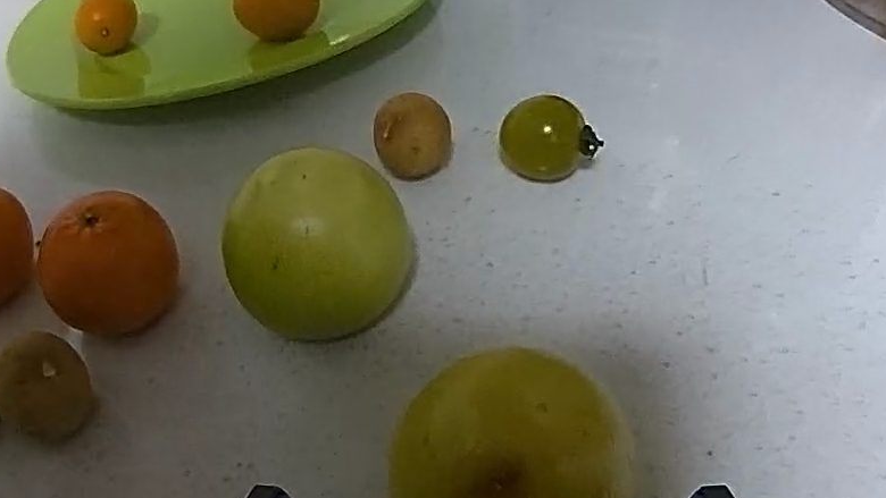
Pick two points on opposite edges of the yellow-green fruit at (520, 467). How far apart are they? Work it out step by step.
Physical size: about 4.4 cm
Edges: (389, 467), (630, 467)
Apparent size = 630 - 389 = 241 px
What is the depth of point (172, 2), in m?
0.313
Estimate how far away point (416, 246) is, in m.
0.208
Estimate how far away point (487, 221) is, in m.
0.216
